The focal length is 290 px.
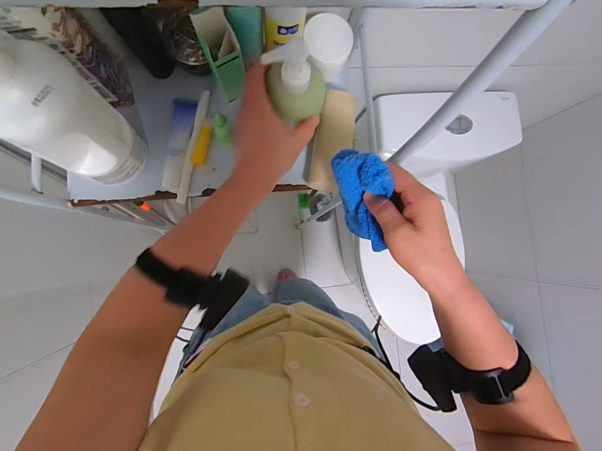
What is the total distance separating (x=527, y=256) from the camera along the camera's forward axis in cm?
109.0

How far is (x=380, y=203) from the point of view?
284 mm

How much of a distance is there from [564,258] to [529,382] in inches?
37.81

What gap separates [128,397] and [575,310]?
129.4cm

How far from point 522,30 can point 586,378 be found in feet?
4.197

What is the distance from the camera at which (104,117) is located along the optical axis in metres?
0.334

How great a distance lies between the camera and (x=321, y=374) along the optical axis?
29.2 cm

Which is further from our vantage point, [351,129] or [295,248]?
[295,248]

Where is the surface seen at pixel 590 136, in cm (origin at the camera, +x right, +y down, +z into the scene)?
(83.4, -25.6, 83.7)

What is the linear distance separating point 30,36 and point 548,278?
55.61 inches

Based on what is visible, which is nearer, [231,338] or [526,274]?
[231,338]

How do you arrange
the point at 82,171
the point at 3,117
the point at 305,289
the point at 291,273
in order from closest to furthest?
the point at 3,117 → the point at 82,171 → the point at 305,289 → the point at 291,273

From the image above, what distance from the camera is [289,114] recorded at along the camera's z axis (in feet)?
1.082

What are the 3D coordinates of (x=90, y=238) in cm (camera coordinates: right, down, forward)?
(-44.4, 2.8, 61.2)

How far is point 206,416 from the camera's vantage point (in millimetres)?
215

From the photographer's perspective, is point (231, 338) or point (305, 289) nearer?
point (231, 338)

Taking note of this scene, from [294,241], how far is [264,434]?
1.151 meters

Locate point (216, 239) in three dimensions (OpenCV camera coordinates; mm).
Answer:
(-92, 15, 313)

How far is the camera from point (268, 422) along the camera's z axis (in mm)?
222

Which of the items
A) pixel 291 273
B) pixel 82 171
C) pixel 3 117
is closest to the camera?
pixel 3 117

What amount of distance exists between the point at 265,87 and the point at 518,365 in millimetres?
377

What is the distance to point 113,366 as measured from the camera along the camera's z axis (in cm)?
23.0

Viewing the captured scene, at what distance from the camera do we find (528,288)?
3.614ft
